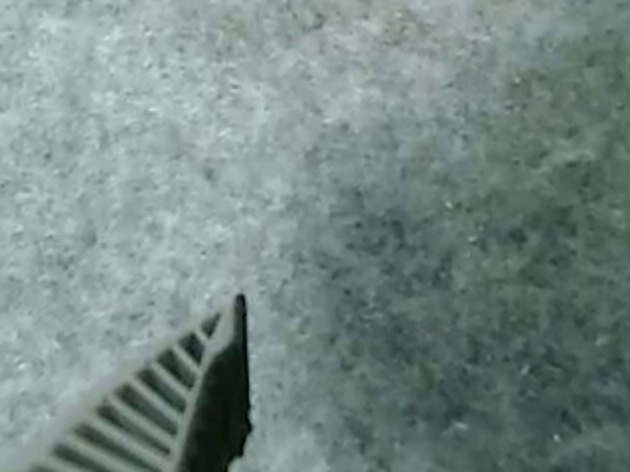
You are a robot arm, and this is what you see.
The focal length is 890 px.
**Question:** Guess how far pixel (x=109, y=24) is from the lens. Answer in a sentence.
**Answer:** The camera is separated from pixel (x=109, y=24) by 17.9 cm.

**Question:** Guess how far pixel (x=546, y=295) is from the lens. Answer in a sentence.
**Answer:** The camera is separated from pixel (x=546, y=295) by 15.4 cm.

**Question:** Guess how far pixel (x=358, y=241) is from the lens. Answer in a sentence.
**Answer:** The camera is separated from pixel (x=358, y=241) by 16.2 cm.

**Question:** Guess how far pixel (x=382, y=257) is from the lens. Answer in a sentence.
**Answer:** The camera is separated from pixel (x=382, y=257) by 16.1 cm.

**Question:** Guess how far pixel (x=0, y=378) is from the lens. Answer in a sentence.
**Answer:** The camera is separated from pixel (x=0, y=378) by 17.2 cm.

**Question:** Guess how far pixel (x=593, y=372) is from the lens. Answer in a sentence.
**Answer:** The camera is separated from pixel (x=593, y=372) by 15.1 cm.

